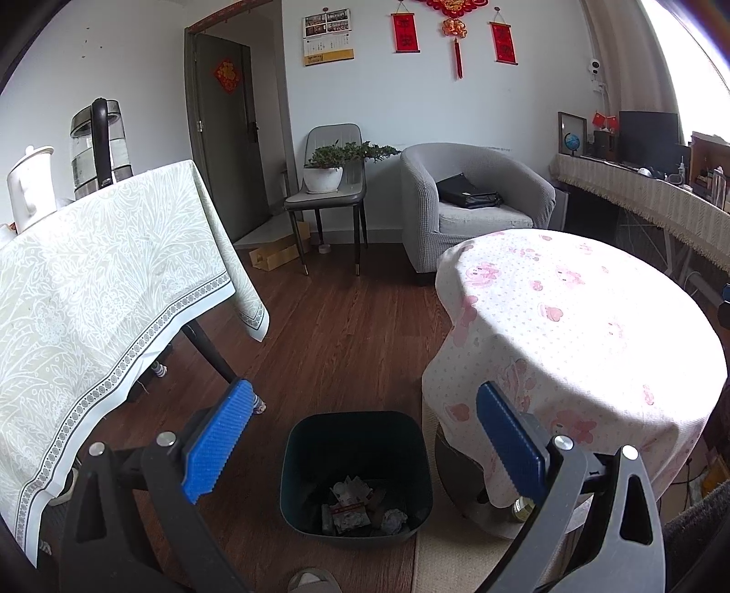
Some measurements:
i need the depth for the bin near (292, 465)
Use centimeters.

40.1 cm

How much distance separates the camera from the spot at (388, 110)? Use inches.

55.5 in

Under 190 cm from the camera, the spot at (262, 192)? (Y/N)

N

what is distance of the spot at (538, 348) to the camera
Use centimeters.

22.0 cm

